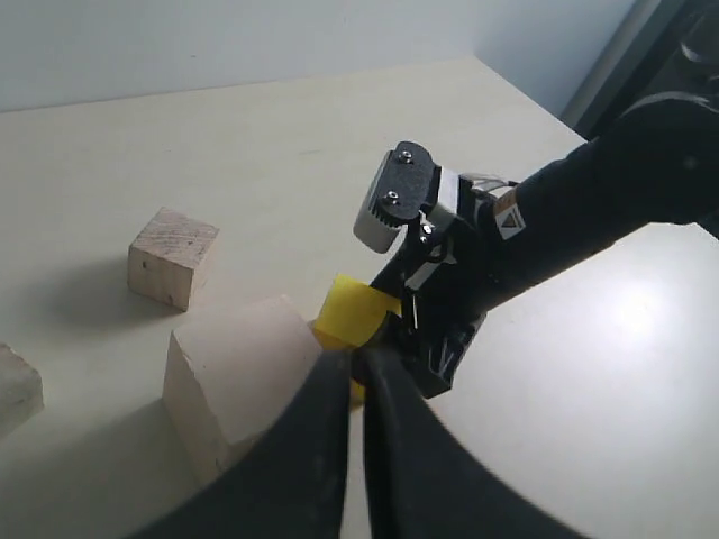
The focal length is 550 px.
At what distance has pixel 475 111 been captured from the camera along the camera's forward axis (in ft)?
2.799

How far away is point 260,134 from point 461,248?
1.244ft

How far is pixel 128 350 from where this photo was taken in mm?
397

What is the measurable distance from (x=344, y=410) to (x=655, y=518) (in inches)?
17.85

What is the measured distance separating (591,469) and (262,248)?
0.332 m

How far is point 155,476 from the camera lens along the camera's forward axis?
0.343m

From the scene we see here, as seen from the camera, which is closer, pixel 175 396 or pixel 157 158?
pixel 175 396

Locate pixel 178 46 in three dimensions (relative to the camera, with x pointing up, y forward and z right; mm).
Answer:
(214, 602, -194)

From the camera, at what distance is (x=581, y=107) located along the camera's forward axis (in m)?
1.408

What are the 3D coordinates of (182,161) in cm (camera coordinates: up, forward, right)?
(8.5, 56.1, -17.7)

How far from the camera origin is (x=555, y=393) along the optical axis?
0.493 m

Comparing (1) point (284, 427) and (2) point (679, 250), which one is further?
(2) point (679, 250)

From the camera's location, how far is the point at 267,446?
0.079 m

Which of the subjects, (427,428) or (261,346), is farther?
(261,346)

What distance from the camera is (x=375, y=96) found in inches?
31.05

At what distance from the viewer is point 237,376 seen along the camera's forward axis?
0.318 m

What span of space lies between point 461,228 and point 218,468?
0.628 ft

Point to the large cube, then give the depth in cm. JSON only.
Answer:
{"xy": [230, 370], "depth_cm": 32.0}
